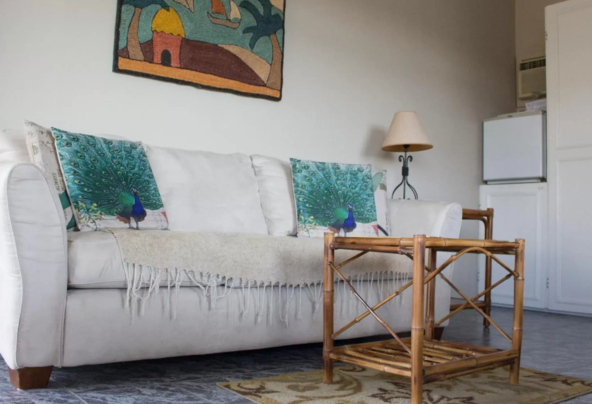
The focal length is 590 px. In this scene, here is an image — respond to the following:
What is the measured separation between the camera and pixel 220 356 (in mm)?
2258

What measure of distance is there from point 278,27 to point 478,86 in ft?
6.56

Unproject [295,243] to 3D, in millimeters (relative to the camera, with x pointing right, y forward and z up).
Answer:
(0, 2196, -153)

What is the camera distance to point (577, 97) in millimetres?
3844

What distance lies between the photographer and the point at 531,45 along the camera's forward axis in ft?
15.6

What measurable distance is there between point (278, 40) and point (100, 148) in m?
1.43

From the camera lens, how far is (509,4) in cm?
487

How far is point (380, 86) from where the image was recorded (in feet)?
12.6

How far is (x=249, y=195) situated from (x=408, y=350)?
1.25 metres

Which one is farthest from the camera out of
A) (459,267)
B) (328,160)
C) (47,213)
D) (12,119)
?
(459,267)

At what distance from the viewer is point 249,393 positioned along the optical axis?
5.51 ft

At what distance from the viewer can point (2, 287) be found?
1.67 metres

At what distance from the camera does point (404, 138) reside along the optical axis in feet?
11.4

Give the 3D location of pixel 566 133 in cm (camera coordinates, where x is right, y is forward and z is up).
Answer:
(179, 390, 46)

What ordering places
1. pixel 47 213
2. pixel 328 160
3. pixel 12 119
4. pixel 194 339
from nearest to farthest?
1. pixel 47 213
2. pixel 194 339
3. pixel 12 119
4. pixel 328 160

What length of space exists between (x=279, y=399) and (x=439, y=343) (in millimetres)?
606

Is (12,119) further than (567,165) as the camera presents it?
No

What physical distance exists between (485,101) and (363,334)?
9.35 feet

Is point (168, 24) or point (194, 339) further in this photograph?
point (168, 24)

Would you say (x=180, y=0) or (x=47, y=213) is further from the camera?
(x=180, y=0)

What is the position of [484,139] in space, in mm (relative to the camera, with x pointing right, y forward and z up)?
(1432, 4482, 476)

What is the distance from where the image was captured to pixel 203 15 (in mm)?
2956

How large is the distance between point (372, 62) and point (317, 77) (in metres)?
0.52
